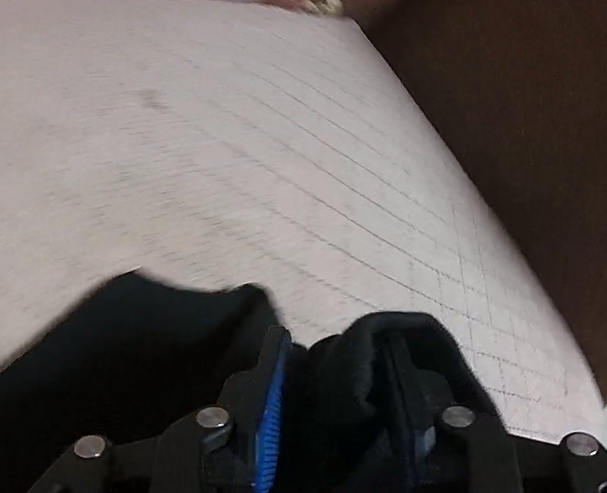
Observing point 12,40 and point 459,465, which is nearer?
point 459,465

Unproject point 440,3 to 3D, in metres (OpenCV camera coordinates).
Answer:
(0.207, -0.377, 0.531)

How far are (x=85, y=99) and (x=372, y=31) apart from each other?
0.52 m

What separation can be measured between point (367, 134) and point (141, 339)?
31.5 cm

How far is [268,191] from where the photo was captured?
301mm

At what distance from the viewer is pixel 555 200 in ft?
1.54

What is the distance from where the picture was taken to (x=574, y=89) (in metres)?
0.43

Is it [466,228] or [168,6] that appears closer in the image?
[168,6]

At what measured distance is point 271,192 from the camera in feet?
0.99

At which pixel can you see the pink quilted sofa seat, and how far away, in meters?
(138, 157), 0.252 meters

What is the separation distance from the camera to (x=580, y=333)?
0.47 meters

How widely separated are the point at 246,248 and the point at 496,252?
331 millimetres

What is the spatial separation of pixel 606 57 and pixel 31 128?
616mm

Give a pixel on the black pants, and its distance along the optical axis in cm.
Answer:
[117,369], 17.8 cm

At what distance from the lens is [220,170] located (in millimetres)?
286

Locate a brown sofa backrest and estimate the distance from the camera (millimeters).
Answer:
(571, 128), 440 millimeters

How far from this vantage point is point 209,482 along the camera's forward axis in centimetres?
6.5

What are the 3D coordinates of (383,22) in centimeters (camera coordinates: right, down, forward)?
(12.7, -36.9, 59.6)

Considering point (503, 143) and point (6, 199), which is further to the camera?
point (503, 143)

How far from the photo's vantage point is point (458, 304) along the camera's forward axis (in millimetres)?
365
